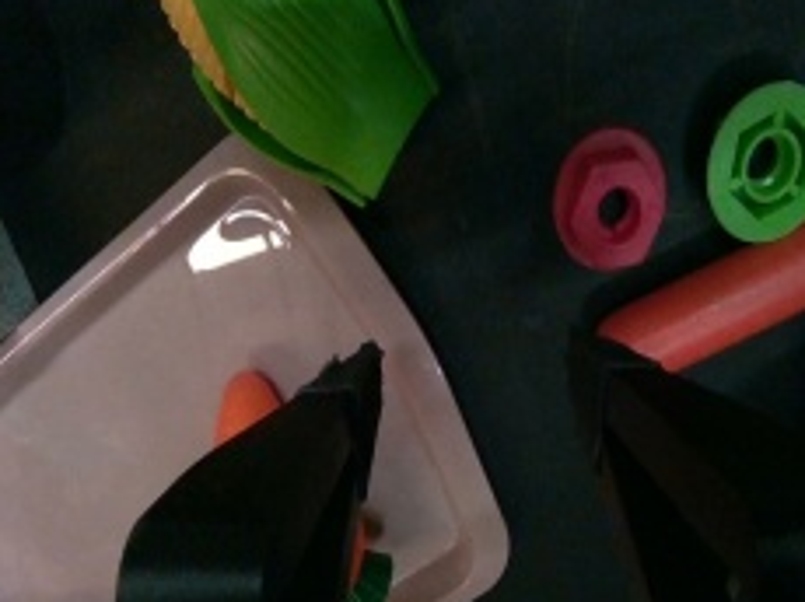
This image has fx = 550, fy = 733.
If a cover slid in from the right edge of the image, would the red nut at (610,187) be hidden after or before the green nut at (771,159)?
Answer: after
In standard pixel coordinates, does the red nut at (610,187) have a smaller x-coordinate than the green nut at (771,159)?
Answer: yes
